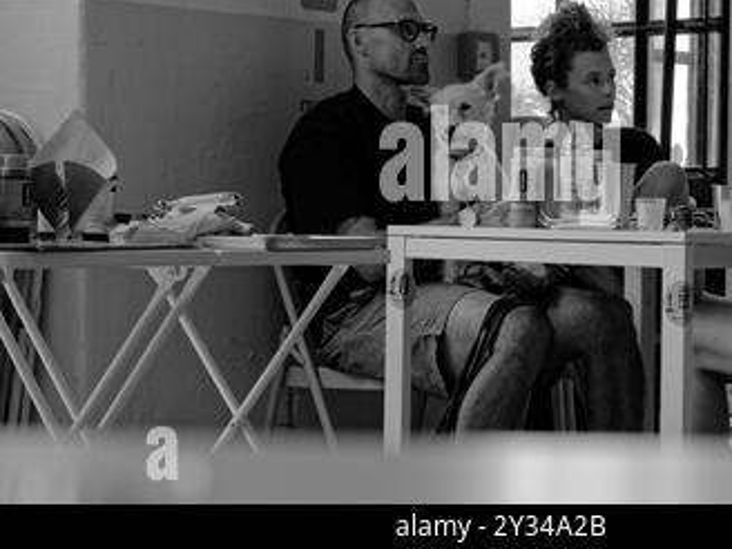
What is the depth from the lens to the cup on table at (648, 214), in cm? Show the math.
Edge pixels: (650, 197), (650, 230)
Physical size across the line of sight ≈ 6.3 cm
Size in the image = 230 - 197 = 33 px
Focal length ≈ 1710 px
Depth = focal length · physical size / size in the image = 1710 · 6.3 / 33 = 326.5 cm
